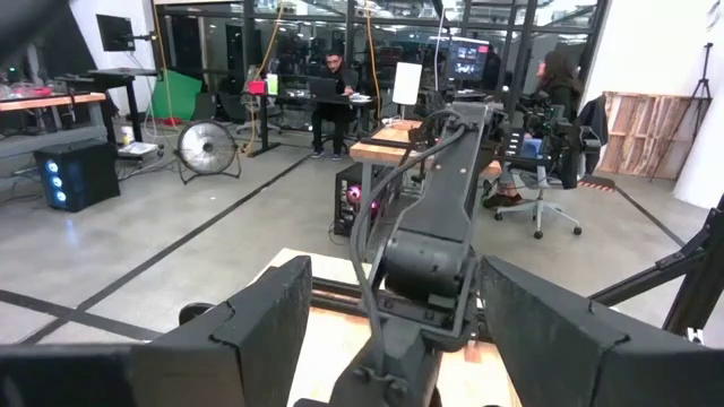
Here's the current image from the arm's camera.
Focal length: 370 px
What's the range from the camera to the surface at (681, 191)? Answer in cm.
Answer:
Roughly 391.7 cm.
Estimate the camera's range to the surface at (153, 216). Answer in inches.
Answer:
I'd say 116.0 in.
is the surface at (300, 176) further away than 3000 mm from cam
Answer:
yes
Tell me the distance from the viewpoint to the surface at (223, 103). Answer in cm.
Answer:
Looks like 499.4 cm.
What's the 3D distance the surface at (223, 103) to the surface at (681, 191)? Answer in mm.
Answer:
5608 mm or so.
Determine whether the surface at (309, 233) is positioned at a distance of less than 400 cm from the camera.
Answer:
yes
